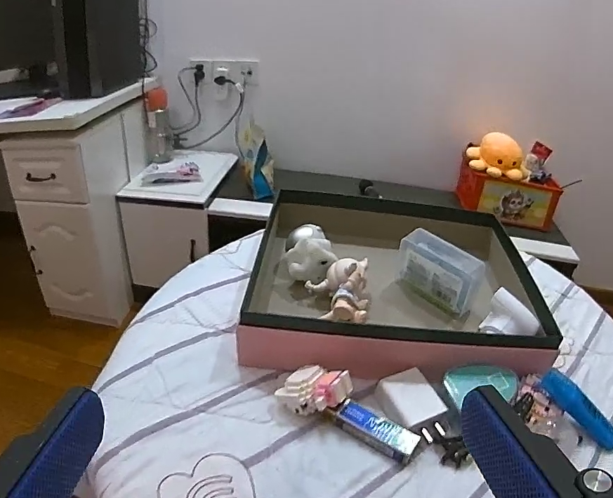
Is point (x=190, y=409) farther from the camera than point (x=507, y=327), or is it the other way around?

point (x=507, y=327)

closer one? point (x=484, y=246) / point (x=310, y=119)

point (x=484, y=246)

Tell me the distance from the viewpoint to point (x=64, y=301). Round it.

132 centimeters

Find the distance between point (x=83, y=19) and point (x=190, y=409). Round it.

121 centimeters

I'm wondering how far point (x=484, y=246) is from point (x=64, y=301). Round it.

133 centimeters

